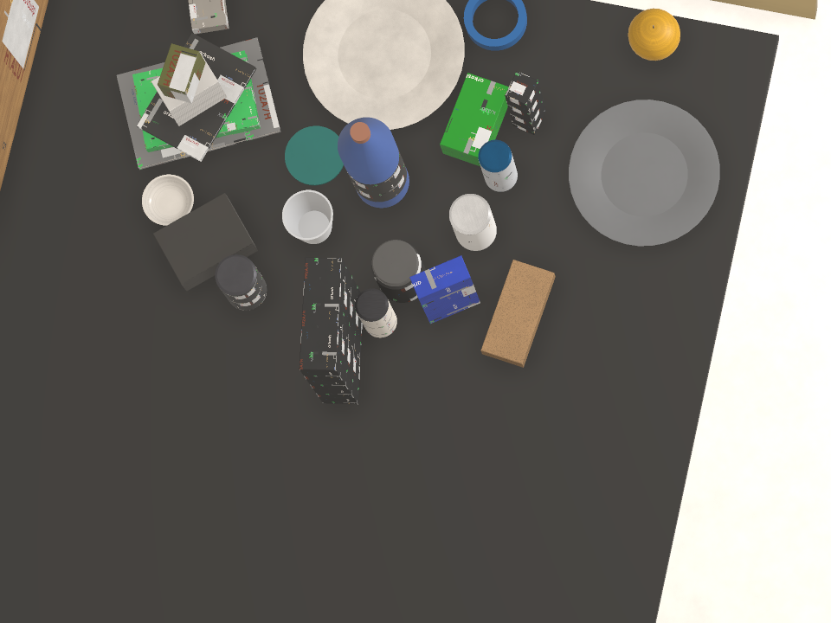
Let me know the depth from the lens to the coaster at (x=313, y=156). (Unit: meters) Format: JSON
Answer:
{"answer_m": 5.44}
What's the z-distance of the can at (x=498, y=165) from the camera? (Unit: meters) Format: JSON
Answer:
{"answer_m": 5.27}
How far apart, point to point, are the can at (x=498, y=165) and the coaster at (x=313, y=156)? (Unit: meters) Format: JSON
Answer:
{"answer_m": 0.34}
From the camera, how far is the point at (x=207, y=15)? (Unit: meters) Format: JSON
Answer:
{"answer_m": 5.48}
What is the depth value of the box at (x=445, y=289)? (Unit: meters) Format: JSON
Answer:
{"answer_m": 5.19}
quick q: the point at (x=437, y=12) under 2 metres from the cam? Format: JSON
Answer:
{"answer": false}
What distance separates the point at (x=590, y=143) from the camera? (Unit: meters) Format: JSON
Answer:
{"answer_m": 5.39}
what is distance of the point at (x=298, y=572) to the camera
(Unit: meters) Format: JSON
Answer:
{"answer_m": 5.30}
